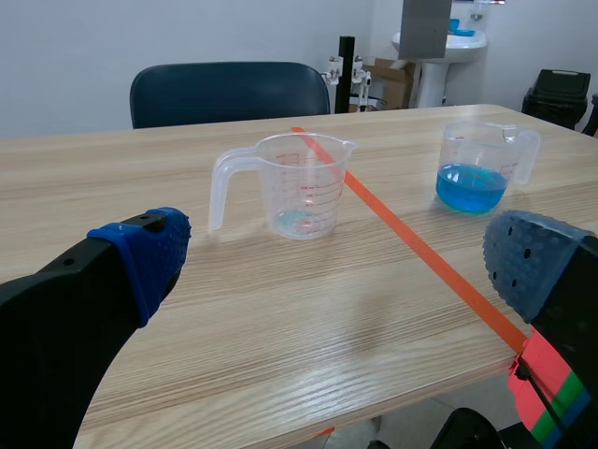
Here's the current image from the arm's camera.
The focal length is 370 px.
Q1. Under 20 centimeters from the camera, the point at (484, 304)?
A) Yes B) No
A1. B) No

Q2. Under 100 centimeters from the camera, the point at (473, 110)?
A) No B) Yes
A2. B) Yes

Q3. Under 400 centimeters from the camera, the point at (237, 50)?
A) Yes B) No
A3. A) Yes

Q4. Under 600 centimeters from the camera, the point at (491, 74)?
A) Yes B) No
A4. A) Yes

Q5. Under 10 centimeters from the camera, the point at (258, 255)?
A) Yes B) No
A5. B) No

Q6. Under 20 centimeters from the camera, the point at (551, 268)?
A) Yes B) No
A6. A) Yes

